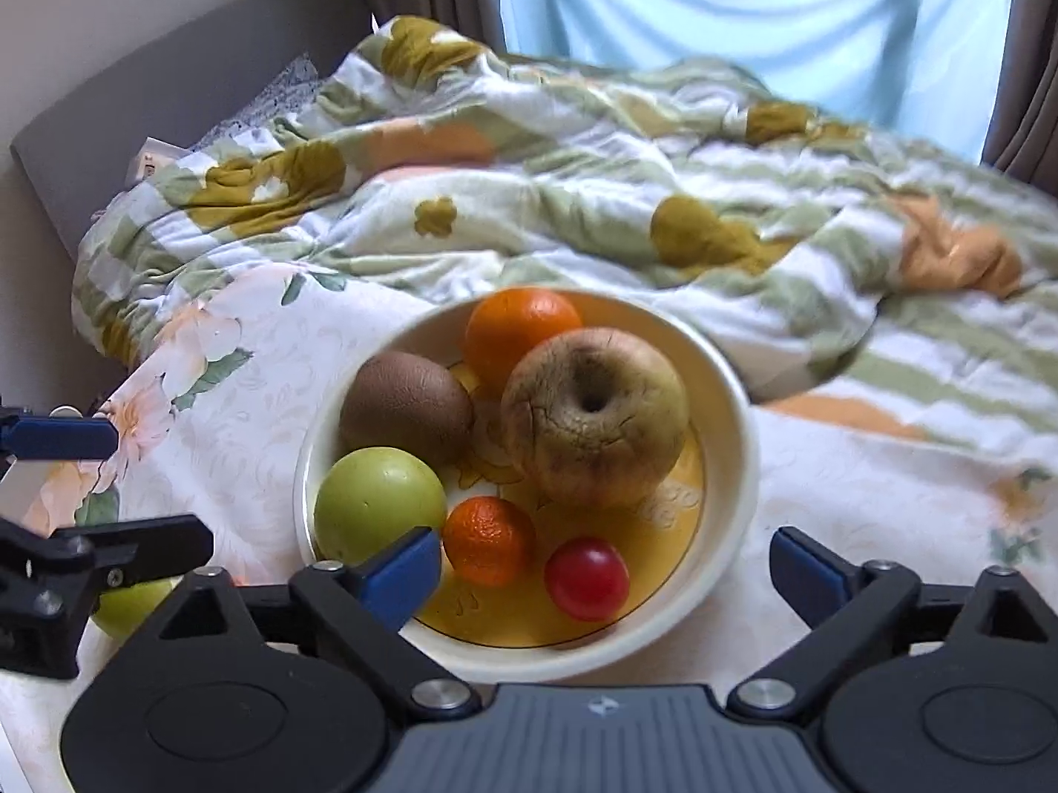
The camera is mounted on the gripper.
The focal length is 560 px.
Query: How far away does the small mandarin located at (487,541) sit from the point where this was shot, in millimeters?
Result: 193 millimeters
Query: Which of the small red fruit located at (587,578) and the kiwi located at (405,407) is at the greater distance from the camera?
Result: The kiwi
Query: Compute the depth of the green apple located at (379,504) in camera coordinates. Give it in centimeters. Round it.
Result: 18 centimeters
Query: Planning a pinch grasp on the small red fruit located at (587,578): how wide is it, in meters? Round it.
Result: 0.03 meters
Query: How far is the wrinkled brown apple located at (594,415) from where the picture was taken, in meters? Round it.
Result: 0.20 meters
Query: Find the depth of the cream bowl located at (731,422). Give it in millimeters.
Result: 226 millimeters
